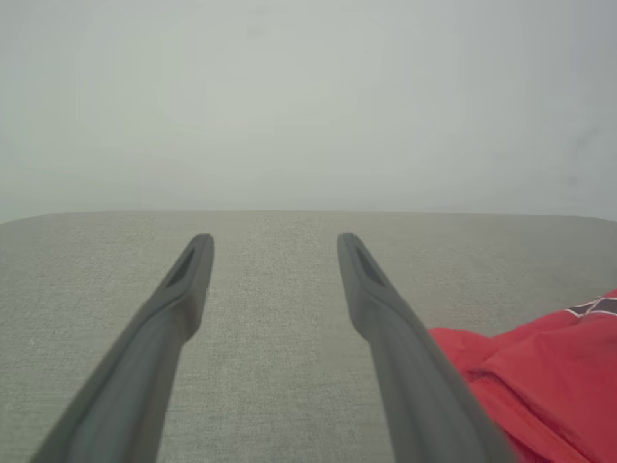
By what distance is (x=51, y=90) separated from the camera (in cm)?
48.9

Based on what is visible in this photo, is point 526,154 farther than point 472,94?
Yes

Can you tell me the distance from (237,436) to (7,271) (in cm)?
30.6

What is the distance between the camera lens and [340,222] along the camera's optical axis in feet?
1.505

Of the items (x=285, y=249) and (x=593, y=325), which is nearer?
(x=593, y=325)

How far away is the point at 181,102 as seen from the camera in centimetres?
53.4

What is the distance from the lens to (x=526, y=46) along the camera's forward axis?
58.5 centimetres

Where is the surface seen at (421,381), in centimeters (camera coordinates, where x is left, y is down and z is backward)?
(-2.2, 2.9, -6.2)

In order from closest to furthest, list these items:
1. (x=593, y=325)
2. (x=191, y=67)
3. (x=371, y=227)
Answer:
(x=593, y=325) < (x=371, y=227) < (x=191, y=67)

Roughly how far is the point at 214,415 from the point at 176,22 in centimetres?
55.2

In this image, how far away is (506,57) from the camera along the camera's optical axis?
58.9 cm

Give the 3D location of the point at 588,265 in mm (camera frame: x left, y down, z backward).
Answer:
(-355, 44, -408)

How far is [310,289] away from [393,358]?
24.9 cm

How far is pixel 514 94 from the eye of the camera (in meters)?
0.625

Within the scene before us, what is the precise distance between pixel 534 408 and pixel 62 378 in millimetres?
317

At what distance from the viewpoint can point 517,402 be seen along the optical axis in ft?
0.690

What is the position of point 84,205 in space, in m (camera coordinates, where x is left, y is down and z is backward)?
(0.449, -0.052, -0.598)

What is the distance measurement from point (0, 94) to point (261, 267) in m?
0.564

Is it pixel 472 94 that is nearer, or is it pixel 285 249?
pixel 285 249

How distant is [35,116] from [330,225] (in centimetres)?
54.9

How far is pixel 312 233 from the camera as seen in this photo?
16.58 inches

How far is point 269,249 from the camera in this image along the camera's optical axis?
375 mm

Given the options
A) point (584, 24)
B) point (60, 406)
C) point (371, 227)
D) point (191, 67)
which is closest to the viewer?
point (60, 406)
